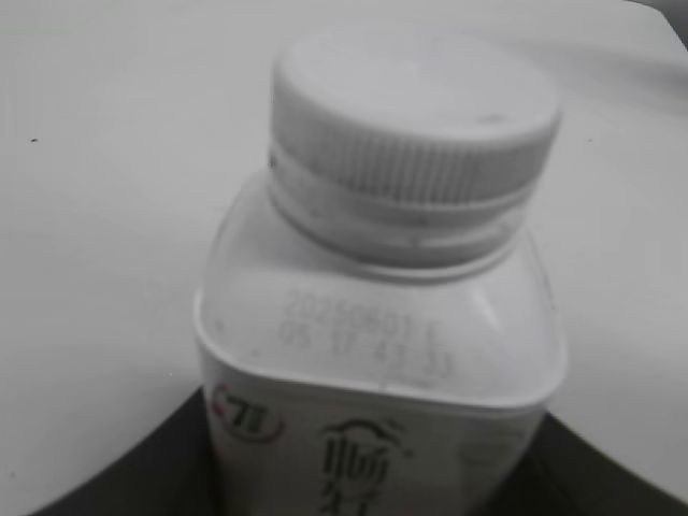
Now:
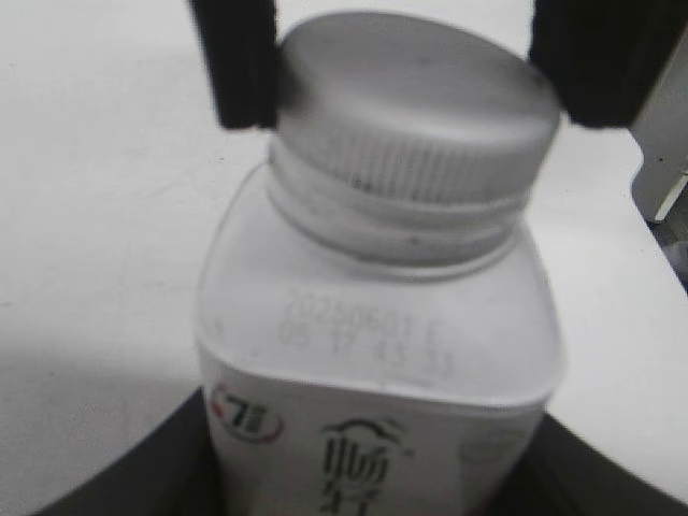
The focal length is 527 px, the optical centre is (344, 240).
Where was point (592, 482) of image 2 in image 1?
on the gripper
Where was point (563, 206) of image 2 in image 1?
[682, 191]
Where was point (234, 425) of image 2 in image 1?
on the gripper
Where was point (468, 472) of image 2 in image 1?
on the gripper
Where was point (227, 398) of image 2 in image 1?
on the gripper
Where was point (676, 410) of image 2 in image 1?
out of view
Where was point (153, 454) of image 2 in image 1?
on the gripper
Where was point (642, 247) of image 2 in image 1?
out of view
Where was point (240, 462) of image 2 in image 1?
on the gripper
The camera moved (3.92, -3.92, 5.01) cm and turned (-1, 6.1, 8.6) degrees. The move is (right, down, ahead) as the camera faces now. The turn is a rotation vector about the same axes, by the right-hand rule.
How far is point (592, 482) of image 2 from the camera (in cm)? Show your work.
In image 1: it moves with the camera, so can't triangulate
Depth ≈ 7.2 cm
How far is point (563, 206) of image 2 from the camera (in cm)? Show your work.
In image 1: (682, 191)
Lens distortion: small
Corrected for the turn = (682, 191) rotated by (1, -6.1, -8.6) degrees = (598, 142)
Parallax in y = 142 - 206 = -64 px
Pixels from centre = 142 - 240 = -98 px
Depth = (focal length × move down - pixels from centre × move ahead) / parallax = (527 × (-3.92) - (-98) × 5.01) / (-64) = (-2065.84 - (-490.98)) / (-64) = -1574.86 / (-64) = 24.6 cm
